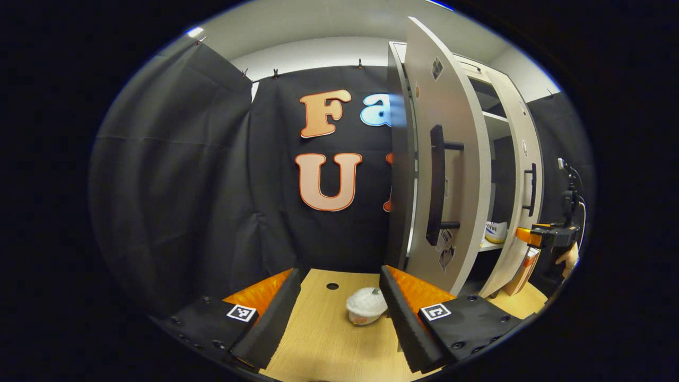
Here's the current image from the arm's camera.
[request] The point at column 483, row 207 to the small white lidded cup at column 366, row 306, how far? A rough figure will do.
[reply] 43 centimeters.
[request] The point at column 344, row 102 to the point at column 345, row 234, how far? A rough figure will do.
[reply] 78 centimeters.
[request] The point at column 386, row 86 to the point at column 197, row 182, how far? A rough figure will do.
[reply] 106 centimeters.
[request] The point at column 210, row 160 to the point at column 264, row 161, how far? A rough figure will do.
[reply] 30 centimeters.
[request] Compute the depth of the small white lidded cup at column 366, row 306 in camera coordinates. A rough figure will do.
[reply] 37 centimeters.
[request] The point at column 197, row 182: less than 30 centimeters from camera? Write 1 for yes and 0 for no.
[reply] 0
